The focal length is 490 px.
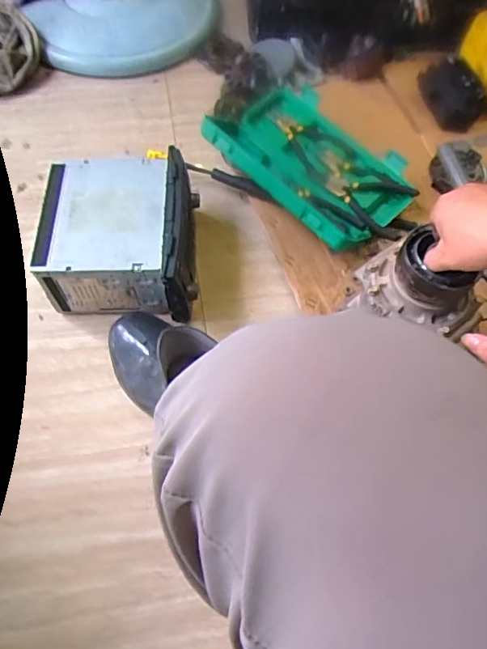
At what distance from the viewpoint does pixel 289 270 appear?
0.723m

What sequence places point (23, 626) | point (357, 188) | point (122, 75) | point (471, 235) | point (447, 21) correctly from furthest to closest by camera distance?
point (447, 21)
point (122, 75)
point (357, 188)
point (23, 626)
point (471, 235)

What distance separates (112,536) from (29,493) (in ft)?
0.363

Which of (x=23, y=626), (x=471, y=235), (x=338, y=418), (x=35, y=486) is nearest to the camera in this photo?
(x=338, y=418)

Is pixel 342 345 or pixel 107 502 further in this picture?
pixel 107 502

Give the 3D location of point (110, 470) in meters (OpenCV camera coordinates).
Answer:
(-0.160, 0.176, 0.592)

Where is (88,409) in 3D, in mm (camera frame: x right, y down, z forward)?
(-197, 109, 626)

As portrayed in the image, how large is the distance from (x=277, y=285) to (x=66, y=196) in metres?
0.311

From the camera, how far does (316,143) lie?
0.787m

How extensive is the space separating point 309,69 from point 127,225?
564mm

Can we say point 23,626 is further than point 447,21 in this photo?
No

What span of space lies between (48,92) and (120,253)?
46.8 centimetres

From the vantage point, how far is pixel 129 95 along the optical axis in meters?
0.899

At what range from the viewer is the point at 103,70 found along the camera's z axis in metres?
0.897

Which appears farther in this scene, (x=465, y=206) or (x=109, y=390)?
(x=109, y=390)

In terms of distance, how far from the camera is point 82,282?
0.606m

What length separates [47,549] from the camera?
1.801 ft

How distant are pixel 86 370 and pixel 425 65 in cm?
82.6

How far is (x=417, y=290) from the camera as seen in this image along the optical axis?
1.793 feet

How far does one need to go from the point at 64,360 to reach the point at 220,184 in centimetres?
36.5

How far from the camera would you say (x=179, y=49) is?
95.4cm

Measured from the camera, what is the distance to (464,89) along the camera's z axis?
2.810ft

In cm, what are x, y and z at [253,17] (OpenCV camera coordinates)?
(2.1, -62.3, 99.9)
